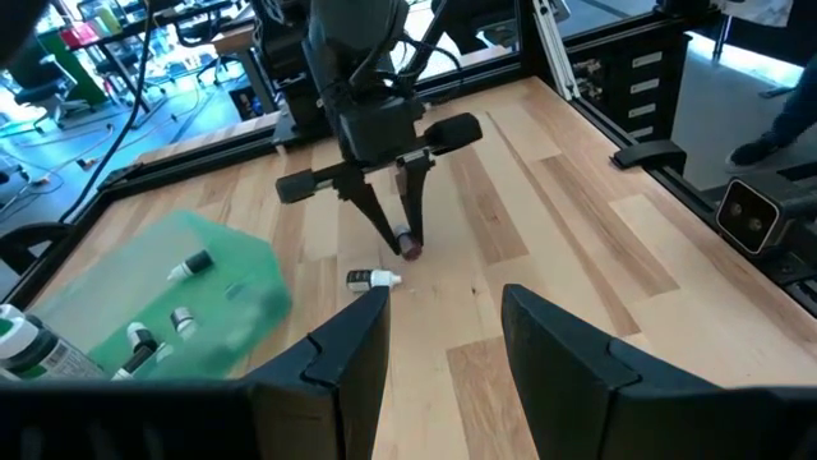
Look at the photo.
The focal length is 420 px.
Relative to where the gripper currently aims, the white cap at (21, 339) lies 30 centimetres to the left and 12 centimetres down.
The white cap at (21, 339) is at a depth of 30 centimetres.
